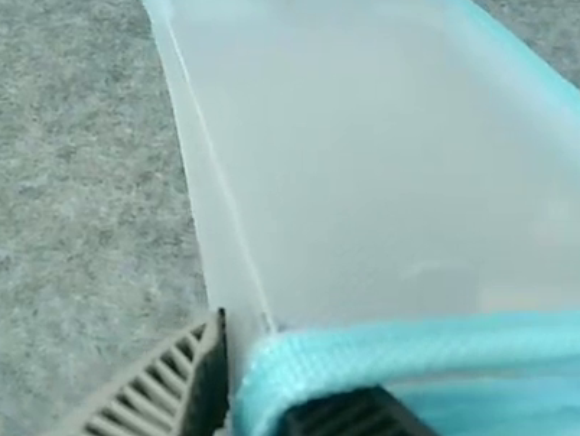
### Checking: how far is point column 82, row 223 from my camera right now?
21.8 centimeters.

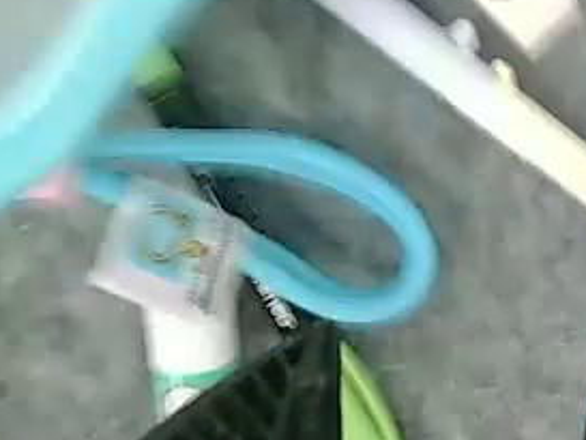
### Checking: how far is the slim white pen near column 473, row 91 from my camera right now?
22.6 centimeters.

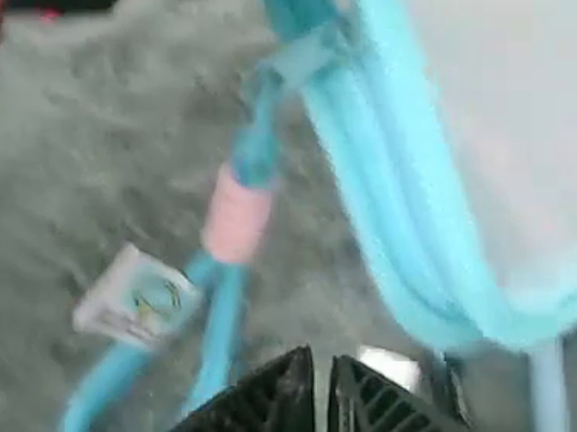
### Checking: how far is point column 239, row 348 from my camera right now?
23.1 centimeters.

